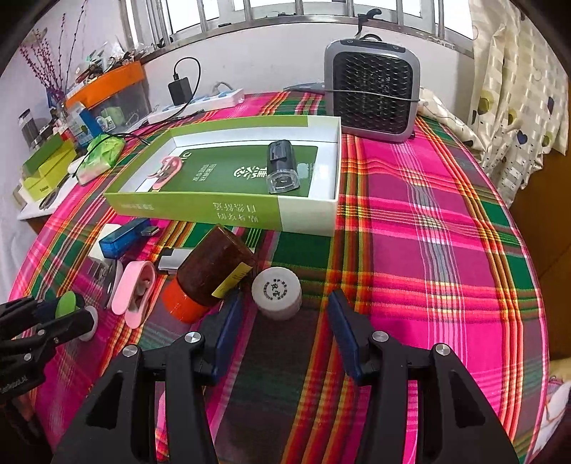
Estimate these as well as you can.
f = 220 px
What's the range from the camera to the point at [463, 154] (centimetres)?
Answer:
23.0
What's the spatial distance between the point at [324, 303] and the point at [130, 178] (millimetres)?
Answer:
255
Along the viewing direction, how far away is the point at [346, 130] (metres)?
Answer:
0.246
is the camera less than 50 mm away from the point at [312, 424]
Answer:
No
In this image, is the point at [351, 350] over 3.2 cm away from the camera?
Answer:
Yes
